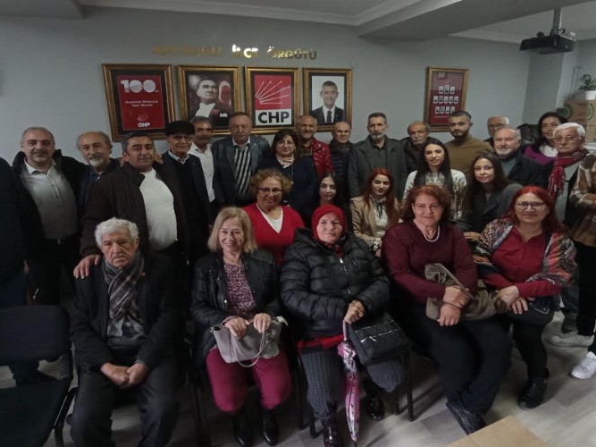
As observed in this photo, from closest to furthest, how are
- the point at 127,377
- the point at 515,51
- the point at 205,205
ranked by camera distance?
the point at 127,377
the point at 205,205
the point at 515,51

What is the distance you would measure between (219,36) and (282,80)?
0.82 metres

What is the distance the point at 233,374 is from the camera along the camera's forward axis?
194 cm

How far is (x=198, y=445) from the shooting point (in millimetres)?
2015

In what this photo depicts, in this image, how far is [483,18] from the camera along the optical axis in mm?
3585

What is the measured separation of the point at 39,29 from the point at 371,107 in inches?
141

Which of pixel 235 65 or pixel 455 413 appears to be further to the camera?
pixel 235 65

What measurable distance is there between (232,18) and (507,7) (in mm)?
2584

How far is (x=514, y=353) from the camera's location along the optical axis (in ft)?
9.12

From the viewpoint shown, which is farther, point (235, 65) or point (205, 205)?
point (235, 65)

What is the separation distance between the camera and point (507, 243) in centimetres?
228

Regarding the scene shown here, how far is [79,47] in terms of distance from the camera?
341cm

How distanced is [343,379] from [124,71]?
3378 mm

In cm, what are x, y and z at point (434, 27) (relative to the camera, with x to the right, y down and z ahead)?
(145, -209, 398)

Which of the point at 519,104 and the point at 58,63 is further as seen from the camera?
the point at 519,104

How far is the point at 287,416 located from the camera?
2201mm

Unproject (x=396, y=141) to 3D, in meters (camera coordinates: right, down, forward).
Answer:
(1.00, -0.83, 3.81)

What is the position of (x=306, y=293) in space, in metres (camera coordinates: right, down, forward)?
(0.05, 0.38, 2.03)

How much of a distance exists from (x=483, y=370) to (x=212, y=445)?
60.1 inches

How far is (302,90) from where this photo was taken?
4407mm

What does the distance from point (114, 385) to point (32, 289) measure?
5.65 feet

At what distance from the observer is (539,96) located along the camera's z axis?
6.21 metres

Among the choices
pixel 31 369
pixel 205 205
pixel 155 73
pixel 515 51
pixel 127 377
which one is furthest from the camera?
pixel 515 51
